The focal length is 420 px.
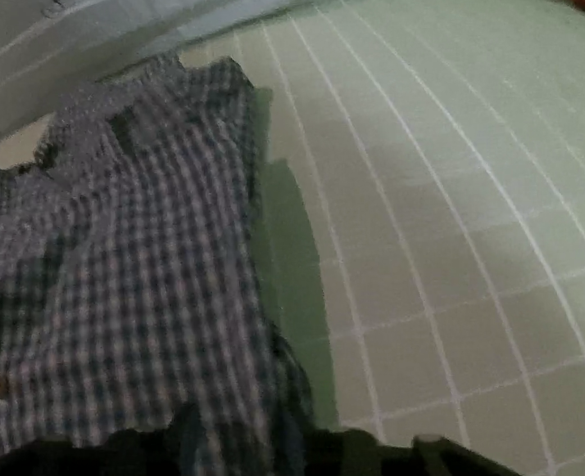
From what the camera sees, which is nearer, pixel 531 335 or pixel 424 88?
pixel 531 335

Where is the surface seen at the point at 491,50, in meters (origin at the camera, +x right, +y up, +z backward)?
(0.191, 0.184, -0.342)

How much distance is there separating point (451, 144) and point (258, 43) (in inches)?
10.88

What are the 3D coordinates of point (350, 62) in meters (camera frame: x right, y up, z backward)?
(0.057, 0.165, -0.368)

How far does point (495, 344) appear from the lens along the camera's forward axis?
0.591ft

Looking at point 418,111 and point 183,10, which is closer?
point 418,111

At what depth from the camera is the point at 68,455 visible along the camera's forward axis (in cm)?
6.8

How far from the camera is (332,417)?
17.7 centimetres

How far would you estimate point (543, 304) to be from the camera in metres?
0.186

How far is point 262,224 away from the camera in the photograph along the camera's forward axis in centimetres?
26.1

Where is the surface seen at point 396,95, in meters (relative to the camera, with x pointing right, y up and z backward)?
(0.084, 0.115, -0.318)

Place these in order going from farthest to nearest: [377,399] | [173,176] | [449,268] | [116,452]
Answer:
1. [173,176]
2. [449,268]
3. [377,399]
4. [116,452]

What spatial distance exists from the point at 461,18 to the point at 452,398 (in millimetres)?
407

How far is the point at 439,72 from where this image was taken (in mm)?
330

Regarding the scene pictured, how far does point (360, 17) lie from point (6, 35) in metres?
0.426

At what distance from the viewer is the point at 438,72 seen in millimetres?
330

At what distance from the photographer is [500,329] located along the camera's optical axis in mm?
184

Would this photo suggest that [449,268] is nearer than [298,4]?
Yes

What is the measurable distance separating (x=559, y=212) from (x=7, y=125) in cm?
67.8

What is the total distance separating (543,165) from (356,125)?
13.7 centimetres

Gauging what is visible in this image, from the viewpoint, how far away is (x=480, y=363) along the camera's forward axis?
0.176 meters

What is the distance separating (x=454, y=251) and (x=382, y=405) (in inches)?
3.66

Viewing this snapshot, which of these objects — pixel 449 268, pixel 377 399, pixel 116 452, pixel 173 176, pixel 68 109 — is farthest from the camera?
pixel 68 109
